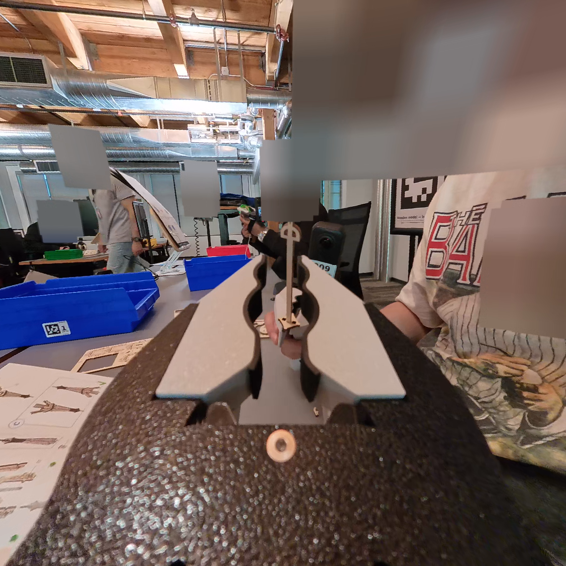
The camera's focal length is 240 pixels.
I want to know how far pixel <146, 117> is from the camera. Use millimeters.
4772mm

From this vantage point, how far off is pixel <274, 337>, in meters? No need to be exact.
0.29m

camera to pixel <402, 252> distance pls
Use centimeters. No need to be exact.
370cm

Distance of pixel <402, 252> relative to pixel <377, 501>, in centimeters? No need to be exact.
413cm

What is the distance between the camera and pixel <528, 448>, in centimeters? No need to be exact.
19cm

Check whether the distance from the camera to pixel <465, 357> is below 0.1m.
no

